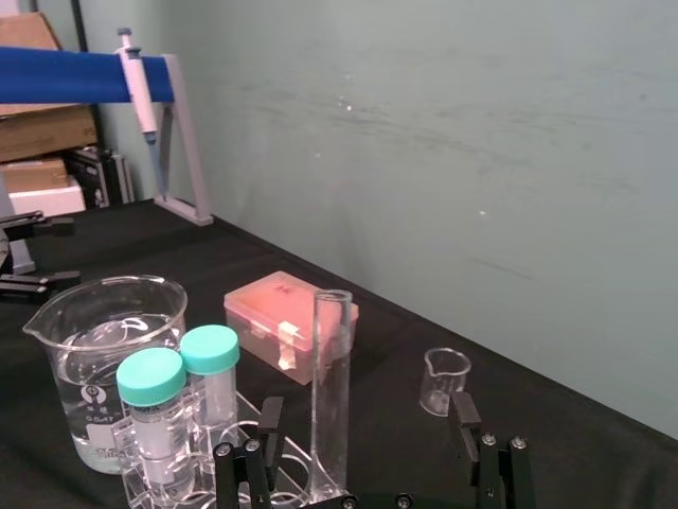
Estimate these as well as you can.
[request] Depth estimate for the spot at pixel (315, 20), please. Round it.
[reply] Approx. 33 inches.
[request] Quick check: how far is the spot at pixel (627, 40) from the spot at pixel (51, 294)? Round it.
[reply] Approx. 28 inches.
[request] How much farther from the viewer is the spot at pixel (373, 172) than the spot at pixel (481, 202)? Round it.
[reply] Approx. 6 inches.
